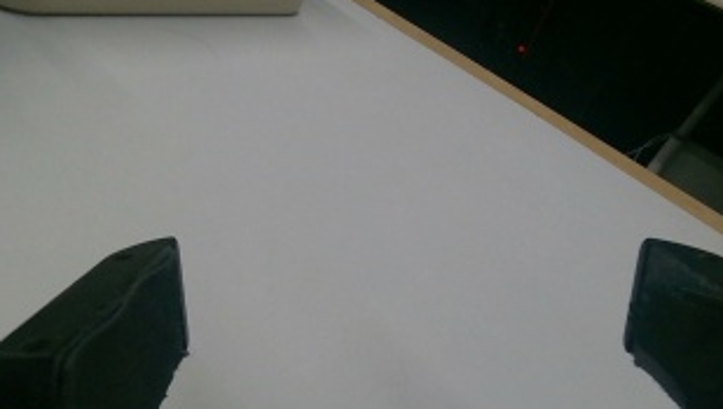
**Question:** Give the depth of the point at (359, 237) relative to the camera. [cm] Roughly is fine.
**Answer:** 25

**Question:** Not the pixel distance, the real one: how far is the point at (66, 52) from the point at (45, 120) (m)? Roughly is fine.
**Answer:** 0.07

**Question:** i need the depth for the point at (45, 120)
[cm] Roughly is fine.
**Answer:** 24

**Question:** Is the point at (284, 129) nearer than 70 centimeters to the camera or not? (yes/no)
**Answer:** yes

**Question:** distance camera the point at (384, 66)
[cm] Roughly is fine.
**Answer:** 44

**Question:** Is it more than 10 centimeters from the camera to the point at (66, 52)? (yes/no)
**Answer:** yes

